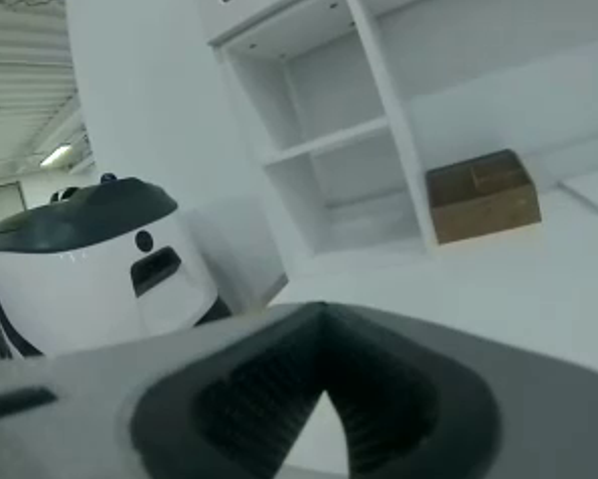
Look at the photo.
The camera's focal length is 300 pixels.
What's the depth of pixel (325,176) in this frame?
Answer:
765 millimetres, roughly.
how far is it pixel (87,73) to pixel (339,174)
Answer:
Close to 1188 millimetres.
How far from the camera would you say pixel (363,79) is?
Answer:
Roughly 620 millimetres from the viewpoint.
